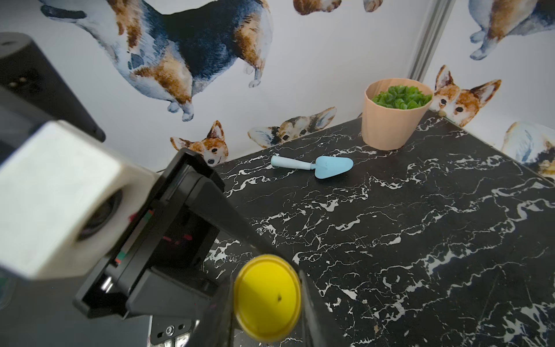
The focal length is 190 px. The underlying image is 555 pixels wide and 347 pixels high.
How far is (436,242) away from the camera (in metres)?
0.346

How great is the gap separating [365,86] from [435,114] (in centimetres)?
20.8

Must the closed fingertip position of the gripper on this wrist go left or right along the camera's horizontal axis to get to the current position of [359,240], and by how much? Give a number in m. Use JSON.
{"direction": "right", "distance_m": 0.171}

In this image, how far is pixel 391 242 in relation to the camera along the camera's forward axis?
358 mm

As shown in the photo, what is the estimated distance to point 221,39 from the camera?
0.414m

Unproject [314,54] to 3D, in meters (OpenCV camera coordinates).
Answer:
(0.111, -0.281, 0.483)

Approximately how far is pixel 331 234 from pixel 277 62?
39.1 centimetres

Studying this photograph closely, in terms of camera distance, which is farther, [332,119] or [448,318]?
[332,119]

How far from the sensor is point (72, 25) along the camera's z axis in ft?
1.124

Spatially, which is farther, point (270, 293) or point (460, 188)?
point (460, 188)

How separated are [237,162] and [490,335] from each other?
1.780 ft

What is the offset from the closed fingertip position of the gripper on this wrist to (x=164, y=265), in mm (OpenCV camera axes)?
(-64, 0, 22)

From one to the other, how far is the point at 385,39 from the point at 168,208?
634mm

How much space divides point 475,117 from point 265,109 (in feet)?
1.810

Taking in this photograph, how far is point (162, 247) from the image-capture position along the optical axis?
11.1 cm

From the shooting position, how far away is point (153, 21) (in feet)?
1.208

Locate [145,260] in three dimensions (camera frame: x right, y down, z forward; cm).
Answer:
(-6.6, 4.2, 10.3)

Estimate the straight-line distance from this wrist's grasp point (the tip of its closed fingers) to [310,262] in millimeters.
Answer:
291

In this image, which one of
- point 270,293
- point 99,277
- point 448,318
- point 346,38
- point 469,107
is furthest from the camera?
point 469,107

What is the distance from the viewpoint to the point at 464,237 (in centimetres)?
34.4

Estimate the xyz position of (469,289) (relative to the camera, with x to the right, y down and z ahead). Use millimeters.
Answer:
(307, 163, 298)

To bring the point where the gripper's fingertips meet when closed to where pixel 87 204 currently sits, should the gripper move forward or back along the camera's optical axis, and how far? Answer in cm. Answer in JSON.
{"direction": "back", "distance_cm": 4.8}

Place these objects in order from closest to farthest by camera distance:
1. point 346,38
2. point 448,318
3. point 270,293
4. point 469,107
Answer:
point 270,293
point 448,318
point 346,38
point 469,107

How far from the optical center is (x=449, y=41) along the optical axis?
0.498 metres

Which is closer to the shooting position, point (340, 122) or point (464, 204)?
point (464, 204)

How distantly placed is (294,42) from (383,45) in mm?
250

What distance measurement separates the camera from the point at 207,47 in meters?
0.417
